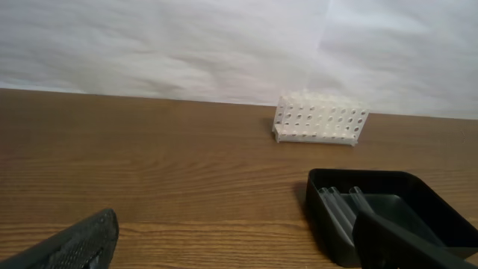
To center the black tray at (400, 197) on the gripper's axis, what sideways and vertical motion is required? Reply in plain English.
Move 0.26 m to the right and 0.18 m down.
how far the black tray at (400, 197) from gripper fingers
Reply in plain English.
Close to 0.39 m.
